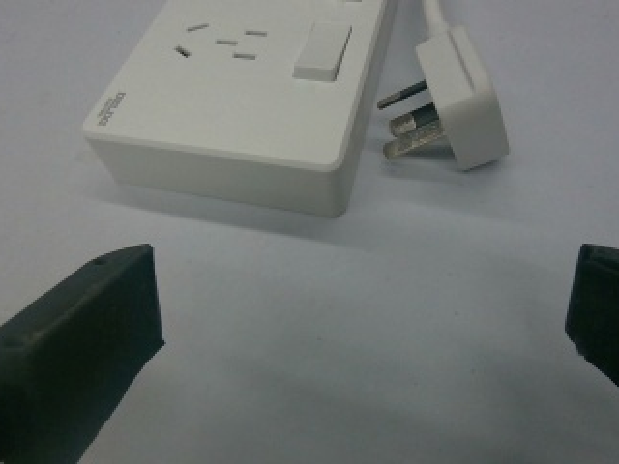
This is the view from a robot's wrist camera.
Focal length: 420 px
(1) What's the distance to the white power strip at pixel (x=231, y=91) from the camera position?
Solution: It's roughly 5.4 inches from the lens.
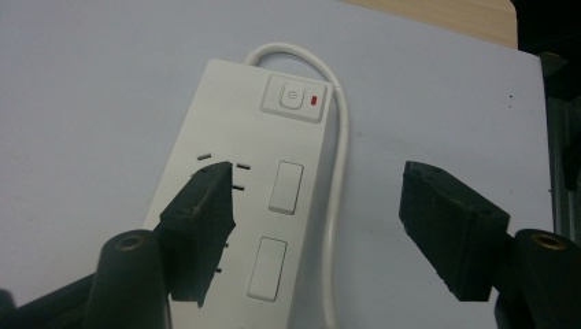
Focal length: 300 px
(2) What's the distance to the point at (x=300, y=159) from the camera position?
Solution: It's roughly 6.8 inches from the lens.
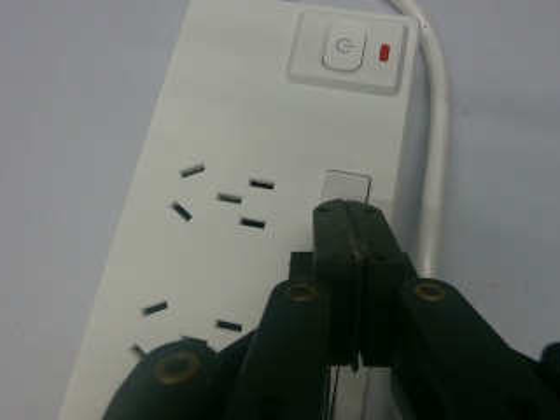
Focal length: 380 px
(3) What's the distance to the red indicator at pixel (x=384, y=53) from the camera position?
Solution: It's roughly 4.9 inches from the lens.
